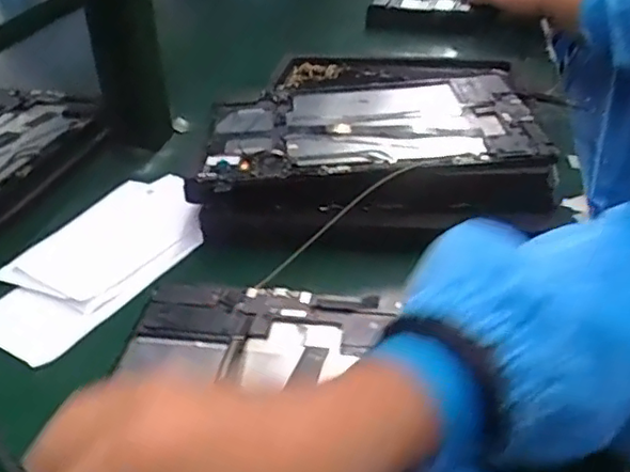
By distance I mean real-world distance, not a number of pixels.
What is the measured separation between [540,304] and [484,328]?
2.2 centimetres

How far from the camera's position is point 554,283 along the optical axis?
24.9cm

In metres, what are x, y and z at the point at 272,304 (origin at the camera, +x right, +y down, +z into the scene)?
(-0.024, 0.039, 0.376)

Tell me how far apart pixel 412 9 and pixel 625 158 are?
33.9 cm

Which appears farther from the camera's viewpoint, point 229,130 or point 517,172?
point 229,130

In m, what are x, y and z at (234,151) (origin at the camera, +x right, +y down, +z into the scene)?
(-0.057, -0.060, 0.479)

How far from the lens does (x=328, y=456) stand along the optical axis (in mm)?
202

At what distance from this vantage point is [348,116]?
1.732 feet

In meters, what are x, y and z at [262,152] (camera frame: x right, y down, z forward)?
(-0.037, -0.059, 0.471)

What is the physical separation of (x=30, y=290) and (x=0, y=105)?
0.993 feet

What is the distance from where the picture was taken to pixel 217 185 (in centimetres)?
44.2

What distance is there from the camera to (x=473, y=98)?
1.749ft

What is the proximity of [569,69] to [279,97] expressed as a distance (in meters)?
0.415

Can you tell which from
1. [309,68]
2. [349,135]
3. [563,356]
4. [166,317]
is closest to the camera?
[563,356]

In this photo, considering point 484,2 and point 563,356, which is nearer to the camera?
point 563,356

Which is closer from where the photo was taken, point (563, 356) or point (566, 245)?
point (563, 356)

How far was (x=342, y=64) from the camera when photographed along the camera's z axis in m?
0.720

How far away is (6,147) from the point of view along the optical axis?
578 millimetres

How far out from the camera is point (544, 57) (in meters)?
0.786

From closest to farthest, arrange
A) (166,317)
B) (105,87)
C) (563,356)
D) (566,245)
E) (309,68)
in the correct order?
(563,356), (566,245), (166,317), (105,87), (309,68)

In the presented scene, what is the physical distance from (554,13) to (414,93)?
18.77 inches

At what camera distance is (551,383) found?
0.233 m

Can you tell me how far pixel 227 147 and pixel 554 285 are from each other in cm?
29.8
